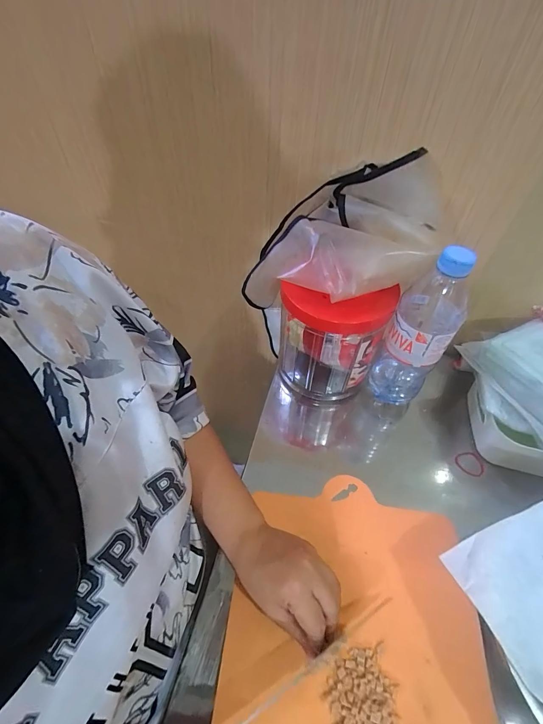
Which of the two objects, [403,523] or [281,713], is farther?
[403,523]

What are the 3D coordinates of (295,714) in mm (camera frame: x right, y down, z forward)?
(21, 303, 279)

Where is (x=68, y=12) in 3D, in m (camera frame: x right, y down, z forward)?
(-0.222, -0.382, 0.353)

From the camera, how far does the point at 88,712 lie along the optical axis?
7.43 inches

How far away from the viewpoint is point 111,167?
46.6cm

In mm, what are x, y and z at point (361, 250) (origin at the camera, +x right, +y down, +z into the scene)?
(95, -119, 343)

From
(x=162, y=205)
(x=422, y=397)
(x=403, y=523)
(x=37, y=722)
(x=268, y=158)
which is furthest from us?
(x=422, y=397)

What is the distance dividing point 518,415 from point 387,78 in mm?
483

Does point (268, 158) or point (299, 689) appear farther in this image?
point (268, 158)

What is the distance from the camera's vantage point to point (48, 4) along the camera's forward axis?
351mm

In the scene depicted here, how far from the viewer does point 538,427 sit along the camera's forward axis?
1.210ft

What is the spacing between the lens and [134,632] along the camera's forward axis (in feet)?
0.692

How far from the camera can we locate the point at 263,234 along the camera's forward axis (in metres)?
0.484

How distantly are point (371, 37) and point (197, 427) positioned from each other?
49.9cm

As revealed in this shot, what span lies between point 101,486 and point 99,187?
48.1 centimetres

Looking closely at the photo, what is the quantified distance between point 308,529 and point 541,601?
20.9 cm

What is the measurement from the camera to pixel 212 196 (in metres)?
0.472

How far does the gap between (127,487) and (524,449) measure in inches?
16.52

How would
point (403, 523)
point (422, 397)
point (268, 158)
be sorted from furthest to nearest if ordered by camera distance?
1. point (422, 397)
2. point (268, 158)
3. point (403, 523)

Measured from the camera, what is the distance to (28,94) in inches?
16.76

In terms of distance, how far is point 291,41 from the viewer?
0.340 metres

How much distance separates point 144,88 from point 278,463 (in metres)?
0.604
